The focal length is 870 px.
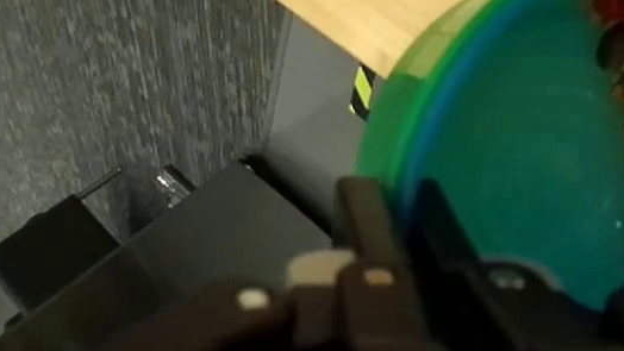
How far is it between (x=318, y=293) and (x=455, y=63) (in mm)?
53

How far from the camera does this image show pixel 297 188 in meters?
2.309

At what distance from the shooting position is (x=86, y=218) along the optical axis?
9.010ft

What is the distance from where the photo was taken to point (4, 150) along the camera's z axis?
12.749 feet

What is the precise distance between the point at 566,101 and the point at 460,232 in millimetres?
72

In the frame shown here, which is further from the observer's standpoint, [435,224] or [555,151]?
[555,151]

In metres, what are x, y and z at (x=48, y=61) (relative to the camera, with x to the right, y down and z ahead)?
(-0.931, -0.404, 3.002)

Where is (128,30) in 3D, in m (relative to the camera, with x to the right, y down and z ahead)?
(-0.531, -0.419, 2.465)

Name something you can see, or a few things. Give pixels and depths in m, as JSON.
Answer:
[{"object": "green bowl", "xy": [534, 132], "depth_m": 0.206}]

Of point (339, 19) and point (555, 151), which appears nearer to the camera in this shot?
point (555, 151)

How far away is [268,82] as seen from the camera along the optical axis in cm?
213.3

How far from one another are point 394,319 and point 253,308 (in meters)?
0.019

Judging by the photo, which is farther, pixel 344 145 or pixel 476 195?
pixel 344 145

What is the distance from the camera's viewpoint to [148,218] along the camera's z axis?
10.192ft

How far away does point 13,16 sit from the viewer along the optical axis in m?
2.984

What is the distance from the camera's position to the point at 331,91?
6.532 feet

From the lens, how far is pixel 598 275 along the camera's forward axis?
214 mm

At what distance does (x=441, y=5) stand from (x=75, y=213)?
2510mm
